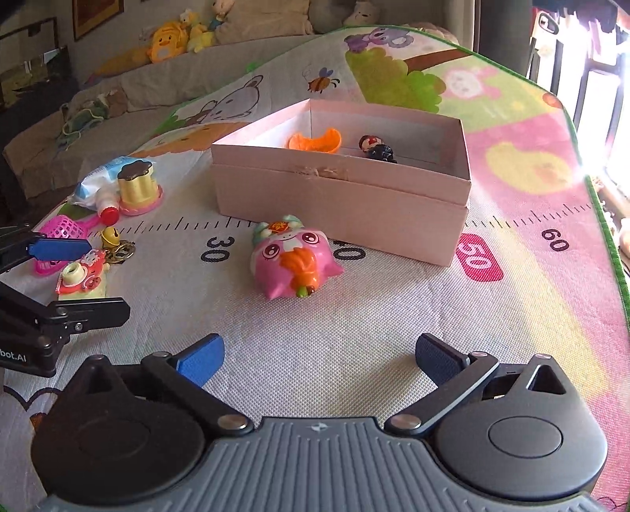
<question>From the viewpoint of this shot, is the surface at x=268, y=54 under 200 centimeters away? Reply YES or NO.</question>
<answer>YES</answer>
<question>Can you tell if the surface at x=519, y=440 is closer to the camera than the surface at x=137, y=156? Reply YES or NO.</question>
<answer>YES</answer>
<question>The surface at x=276, y=393: more than 19 centimeters from the lens or not? Reply YES or NO.</question>
<answer>NO</answer>
<question>Camera-to-surface at x=180, y=164 range?</question>
<answer>35.7 centimeters</answer>
<question>If you measured from the camera, how much farther would the surface at x=144, y=43 be than the surface at x=282, y=277?</question>
<answer>103.8 centimeters</answer>
<question>How far is the surface at x=276, y=393 to the surface at x=519, y=440?</question>
<answer>11.4 centimeters</answer>
<question>dist the surface at x=137, y=156 to the surface at x=180, y=164?</question>
<answer>13.9 centimeters</answer>
